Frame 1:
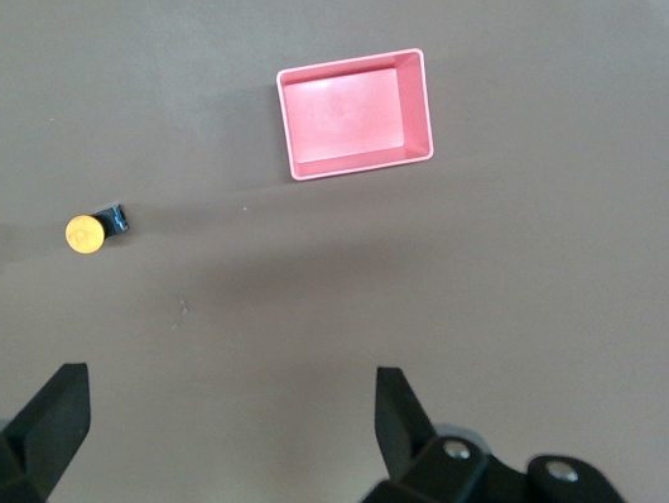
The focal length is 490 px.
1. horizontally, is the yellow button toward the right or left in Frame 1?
left
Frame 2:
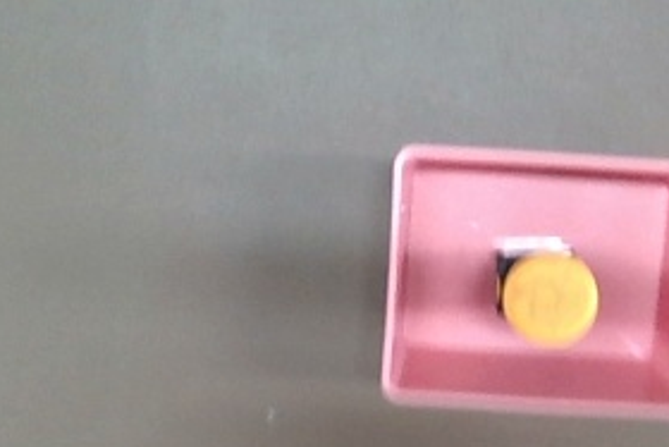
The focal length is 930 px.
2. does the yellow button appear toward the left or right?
right
